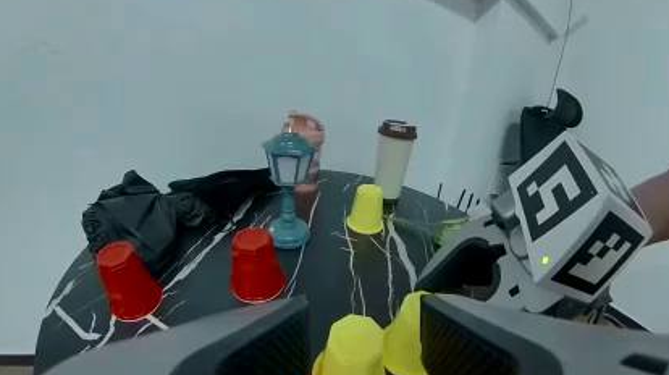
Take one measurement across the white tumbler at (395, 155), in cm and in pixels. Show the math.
Actual span ~ 18.8 cm
Endpoints: (392, 201), (398, 122)
Span in pixels = sqrt((398 - 392)**2 + (201 - 122)**2) = 79 px
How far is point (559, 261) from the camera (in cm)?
10.7
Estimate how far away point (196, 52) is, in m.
0.467
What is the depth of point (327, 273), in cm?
34.7
